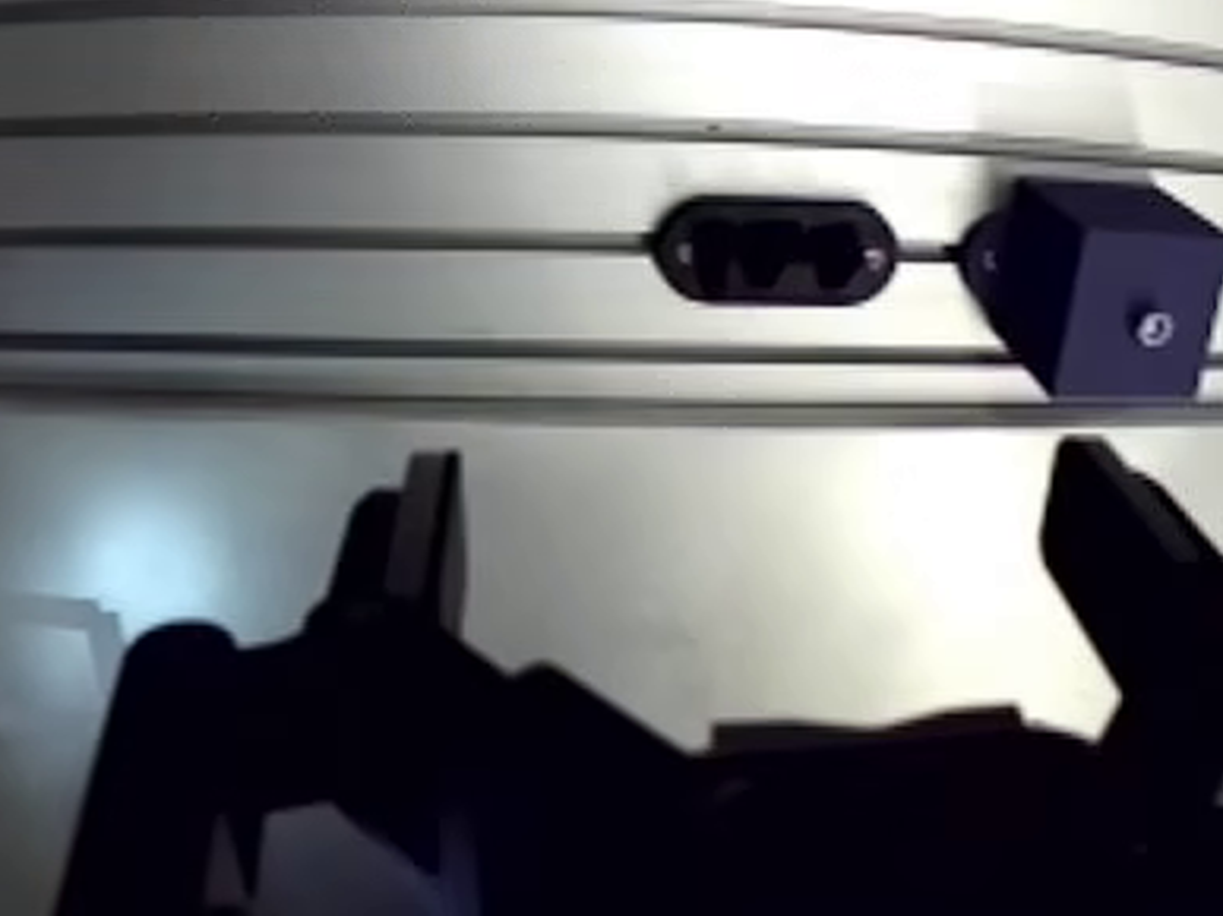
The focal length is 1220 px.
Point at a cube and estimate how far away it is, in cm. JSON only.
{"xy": [1120, 292], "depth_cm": 44.9}
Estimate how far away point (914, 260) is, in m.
0.518
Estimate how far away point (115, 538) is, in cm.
54.5
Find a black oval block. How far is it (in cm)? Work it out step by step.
Position in the image: (772, 251)
Edges: (649, 248), (898, 254)
Size in pixels = √((898 - 649)² + (254 - 248)²) = 249 px
Real size ≈ 10.8 cm
Depth = focal length × real size / size in pixels = 1220 × 10.8 / 249 = 52.9 cm
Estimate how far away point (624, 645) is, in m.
0.581
